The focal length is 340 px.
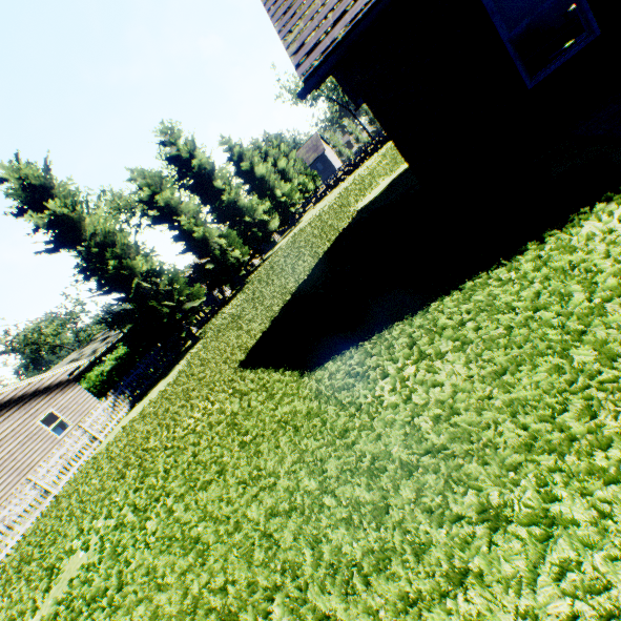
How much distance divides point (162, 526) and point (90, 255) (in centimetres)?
1723

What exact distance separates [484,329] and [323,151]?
78.6 meters

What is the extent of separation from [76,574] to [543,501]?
7.40 metres

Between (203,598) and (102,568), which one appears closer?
(203,598)

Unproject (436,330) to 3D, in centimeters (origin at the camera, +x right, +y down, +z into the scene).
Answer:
(140, 22, 368)

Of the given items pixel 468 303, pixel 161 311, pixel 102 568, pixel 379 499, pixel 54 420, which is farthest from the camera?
pixel 54 420

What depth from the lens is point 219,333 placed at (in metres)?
14.9

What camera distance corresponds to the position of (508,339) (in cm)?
295

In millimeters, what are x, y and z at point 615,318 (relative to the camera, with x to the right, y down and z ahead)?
(2197, 62, 2365)

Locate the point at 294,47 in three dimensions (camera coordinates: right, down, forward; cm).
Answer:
(-28, -473, 607)

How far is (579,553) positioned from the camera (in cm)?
160

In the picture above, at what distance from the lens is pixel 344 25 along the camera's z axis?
5305mm

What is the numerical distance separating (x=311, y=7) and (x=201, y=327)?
20.2 m

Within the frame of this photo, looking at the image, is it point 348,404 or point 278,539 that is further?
point 348,404

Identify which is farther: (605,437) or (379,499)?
(379,499)

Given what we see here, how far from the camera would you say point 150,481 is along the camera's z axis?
639 cm

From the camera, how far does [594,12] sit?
15.5 ft

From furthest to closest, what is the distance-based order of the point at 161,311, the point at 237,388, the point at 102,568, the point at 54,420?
the point at 54,420
the point at 161,311
the point at 237,388
the point at 102,568

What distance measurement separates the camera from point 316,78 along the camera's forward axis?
17.9 feet

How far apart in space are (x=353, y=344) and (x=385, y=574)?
294 cm

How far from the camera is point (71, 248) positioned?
1637cm

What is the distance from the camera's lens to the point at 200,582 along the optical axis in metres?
3.32

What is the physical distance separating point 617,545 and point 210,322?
21837mm
